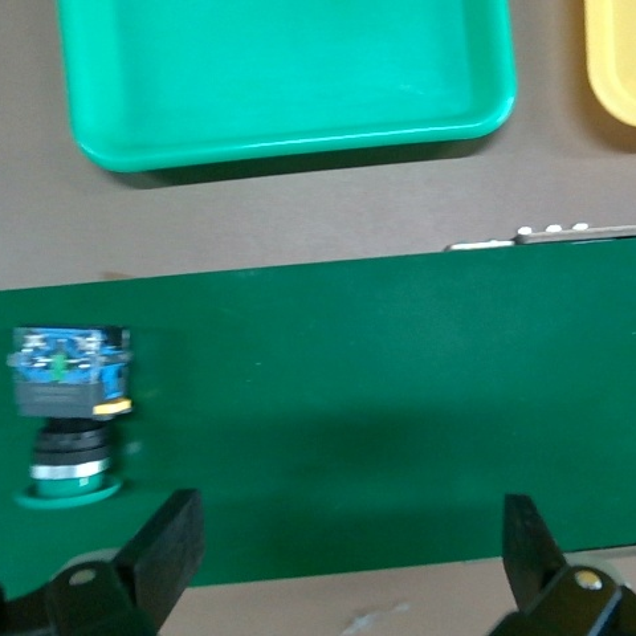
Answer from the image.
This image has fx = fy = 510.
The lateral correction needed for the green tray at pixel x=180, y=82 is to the left.
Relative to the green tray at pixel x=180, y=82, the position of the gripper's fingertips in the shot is lower.
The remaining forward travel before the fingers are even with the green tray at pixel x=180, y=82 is 17.0 cm.
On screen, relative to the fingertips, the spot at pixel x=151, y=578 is lower.
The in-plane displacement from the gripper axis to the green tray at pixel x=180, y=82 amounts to 11.6 cm left and 18.6 cm up.
